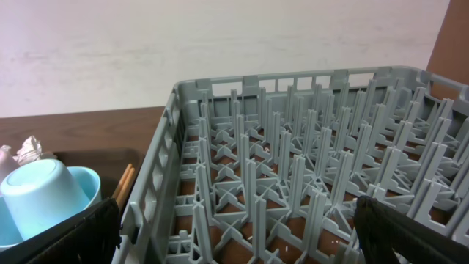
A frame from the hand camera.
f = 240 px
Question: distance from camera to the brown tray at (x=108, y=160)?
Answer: 16.3 inches

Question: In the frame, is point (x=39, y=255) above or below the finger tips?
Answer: below

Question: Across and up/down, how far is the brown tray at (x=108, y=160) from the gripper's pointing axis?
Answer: left by 8.7 inches / down by 5.9 inches

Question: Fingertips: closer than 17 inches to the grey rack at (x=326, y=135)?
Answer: yep

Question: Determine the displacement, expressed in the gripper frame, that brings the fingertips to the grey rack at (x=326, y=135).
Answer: right by 4.7 inches / down by 2.4 inches / forward by 8.1 inches

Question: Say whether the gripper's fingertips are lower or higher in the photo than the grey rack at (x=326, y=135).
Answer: lower

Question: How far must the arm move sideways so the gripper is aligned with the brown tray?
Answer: left by 8.7 inches

